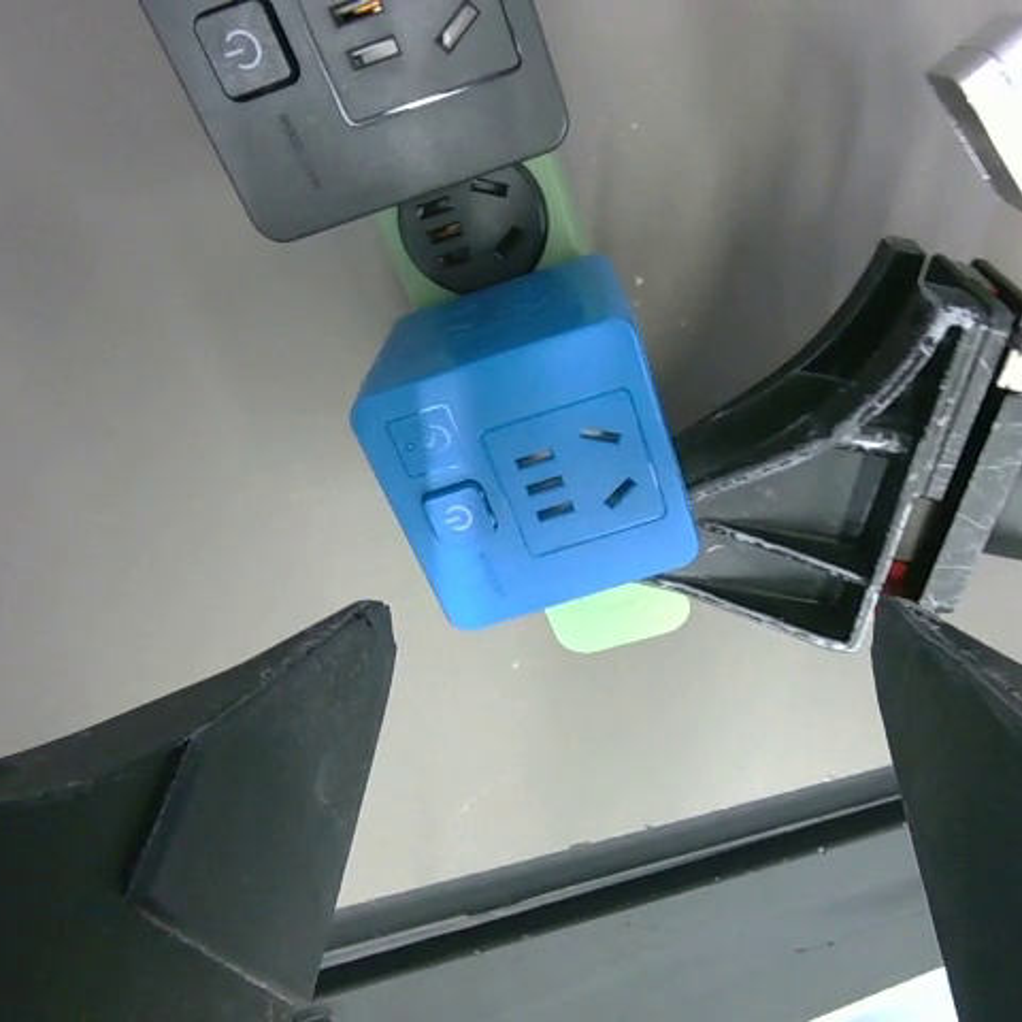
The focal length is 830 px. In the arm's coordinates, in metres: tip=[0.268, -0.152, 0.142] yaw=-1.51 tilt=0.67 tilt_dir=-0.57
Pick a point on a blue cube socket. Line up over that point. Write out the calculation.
Blue cube socket: at (512, 431)
Going straight down, the gripper lands at: (563, 553)
Gap right in the picture ≈ -0.010 m
Gap up in the picture ≈ 0.028 m
Picture right, in the arm's axes = (cos(yaw), sin(yaw)) = (cos(-1.51), sin(-1.51)) = (0.061, -0.998)
Picture up, in the arm's axes = (-sin(yaw), cos(yaw)) = (0.998, 0.061)
Move = gap right × picture right + gap up × picture up = -0.010 × (0.061, -0.998) + 0.028 × (0.998, 0.061) = (0.027, 0.012) m
New position = tip + move = (0.268, -0.152) + (0.027, 0.012) = (0.295, -0.140) m
Distance to move = √(0.027² + 0.012²) = 0.030 m
Already lined up (within 0.02 m)? 0.030 ≥ 0.02, so no
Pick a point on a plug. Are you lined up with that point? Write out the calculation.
Plug: at (341, 107)
Going straight down, the gripper lands at: (563, 553)
Gap right in the picture ≈ -0.035 m
Gap up in the picture ≈ 0.086 m
Picture right, in the arm's axes = (cos(yaw), sin(yaw)) = (cos(-1.51), sin(-1.51)) = (0.061, -0.998)
Picture up, in the arm's axes = (-sin(yaw), cos(yaw)) = (0.998, 0.061)
Move = gap right × picture right + gap up × picture up = -0.035 × (0.061, -0.998) + 0.086 × (0.998, 0.061) = (0.084, 0.040) m
New position = tip + move = (0.268, -0.152) + (0.084, 0.040) = (0.352, -0.112) m
Distance to move = √(0.084² + 0.040²) = 0.093 m
Lined up (within 0.02 m)? 0.093 ≥ 0.02, so no
